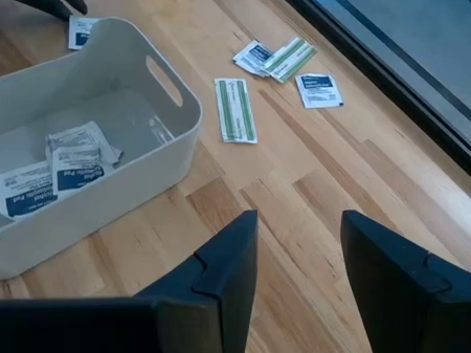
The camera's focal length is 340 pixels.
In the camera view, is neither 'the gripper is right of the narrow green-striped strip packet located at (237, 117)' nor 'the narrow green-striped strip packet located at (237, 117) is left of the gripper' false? Yes.
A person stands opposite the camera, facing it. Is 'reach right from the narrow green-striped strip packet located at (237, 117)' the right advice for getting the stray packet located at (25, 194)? Yes.
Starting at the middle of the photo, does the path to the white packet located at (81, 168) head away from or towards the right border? Away from.
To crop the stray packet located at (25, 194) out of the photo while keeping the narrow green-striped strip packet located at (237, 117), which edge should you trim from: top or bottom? Bottom.
